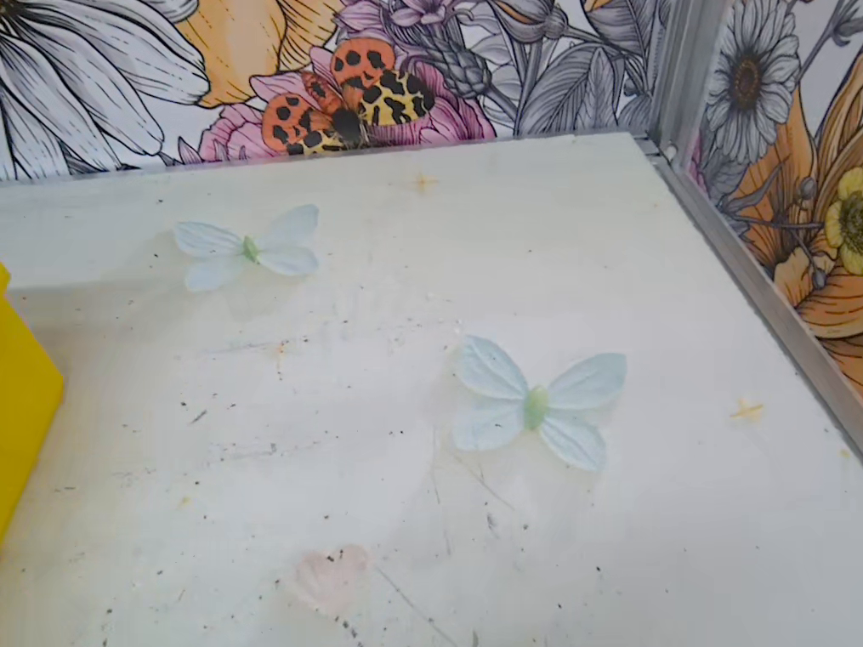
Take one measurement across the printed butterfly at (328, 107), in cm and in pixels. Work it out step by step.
Physical size ≈ 13.5 cm
Opposite edges: (265, 140), (401, 70)
Size in pixels = √((401 - 265)² + (140 - 70)²) = 153 px
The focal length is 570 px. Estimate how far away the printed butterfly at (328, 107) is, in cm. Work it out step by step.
Depth = focal length · physical size / size in pixels = 570 · 13.5 / 153 = 50.3 cm
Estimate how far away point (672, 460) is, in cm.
30.8
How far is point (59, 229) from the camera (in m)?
0.41
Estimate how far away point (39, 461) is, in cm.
29.5
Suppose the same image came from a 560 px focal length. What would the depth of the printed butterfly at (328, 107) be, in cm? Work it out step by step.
Depth = focal length · physical size / size in pixels = 560 · 13.5 / 153 = 49.4 cm
